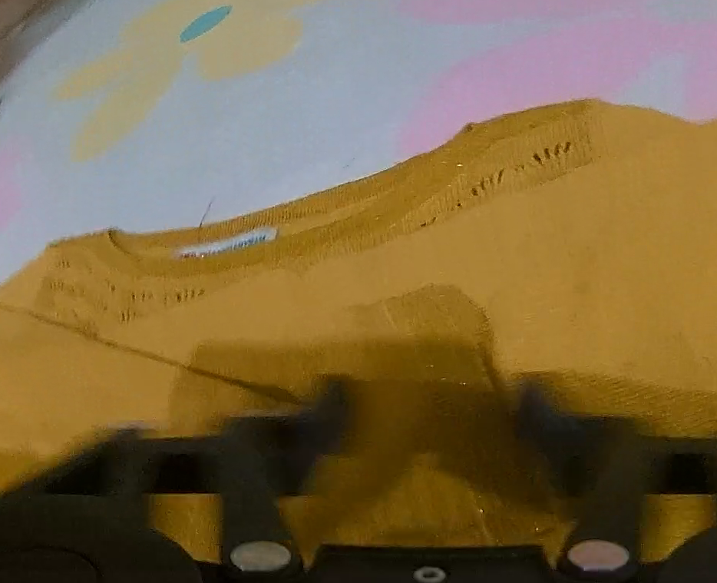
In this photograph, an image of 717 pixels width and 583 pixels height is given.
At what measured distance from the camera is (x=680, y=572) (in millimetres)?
49

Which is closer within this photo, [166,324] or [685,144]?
[685,144]

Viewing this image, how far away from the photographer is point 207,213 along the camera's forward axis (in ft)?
0.818

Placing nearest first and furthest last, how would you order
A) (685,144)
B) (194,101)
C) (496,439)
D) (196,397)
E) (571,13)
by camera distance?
(496,439), (685,144), (196,397), (571,13), (194,101)

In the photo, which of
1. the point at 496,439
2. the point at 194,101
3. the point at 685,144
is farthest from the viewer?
the point at 194,101

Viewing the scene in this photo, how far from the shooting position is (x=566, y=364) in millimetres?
136

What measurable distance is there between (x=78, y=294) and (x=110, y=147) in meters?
0.124

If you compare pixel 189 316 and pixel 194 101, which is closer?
pixel 189 316

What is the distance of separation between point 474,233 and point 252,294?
0.263 feet

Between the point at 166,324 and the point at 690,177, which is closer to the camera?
the point at 690,177

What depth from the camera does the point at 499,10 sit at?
251 mm

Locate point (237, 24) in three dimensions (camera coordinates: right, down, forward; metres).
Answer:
(-0.088, -0.181, 0.359)

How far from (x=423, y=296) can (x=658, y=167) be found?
3.22 inches

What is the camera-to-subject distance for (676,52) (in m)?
0.191

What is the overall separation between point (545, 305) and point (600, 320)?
16 mm

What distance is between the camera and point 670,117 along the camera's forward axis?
6.27 inches

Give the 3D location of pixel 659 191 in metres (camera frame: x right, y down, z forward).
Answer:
(0.087, -0.029, 0.149)

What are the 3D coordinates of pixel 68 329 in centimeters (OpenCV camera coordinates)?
(-13.6, 1.8, 24.3)

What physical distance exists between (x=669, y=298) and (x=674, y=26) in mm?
145

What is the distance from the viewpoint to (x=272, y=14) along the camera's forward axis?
1.137ft

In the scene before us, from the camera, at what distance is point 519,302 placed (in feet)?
0.503

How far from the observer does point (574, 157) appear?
169 millimetres

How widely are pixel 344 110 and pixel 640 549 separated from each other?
228 millimetres
